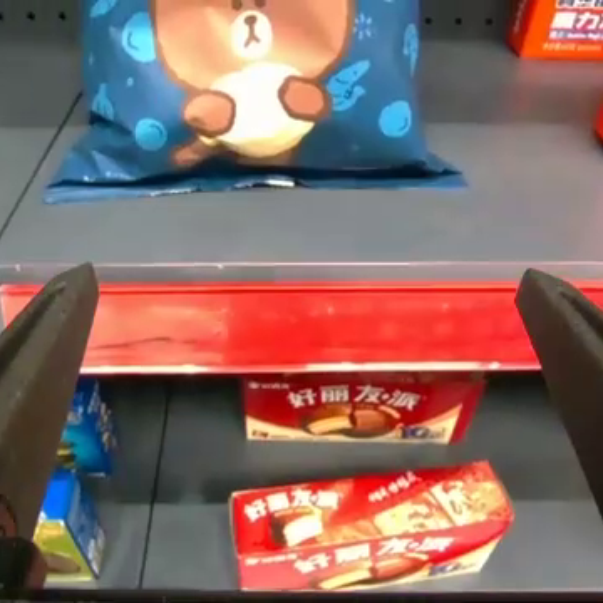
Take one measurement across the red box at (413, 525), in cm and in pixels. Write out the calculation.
True size: about 24.7 cm
Opposite edges: (237, 547), (513, 514)
Size in the image = sqrt((513 - 237)^2 + (547 - 514)^2) = 278 px
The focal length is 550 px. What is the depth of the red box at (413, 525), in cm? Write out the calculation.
Distance from the camera = focal length * true size / size in the image = 550 * 24.7 / 278 = 48.9 cm
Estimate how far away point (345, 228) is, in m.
0.263
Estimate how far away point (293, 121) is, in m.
0.258
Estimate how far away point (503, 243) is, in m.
0.253
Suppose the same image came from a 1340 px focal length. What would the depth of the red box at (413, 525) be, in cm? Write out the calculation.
Distance from the camera = focal length * true size / size in the image = 1340 * 24.7 / 278 = 119.1 cm
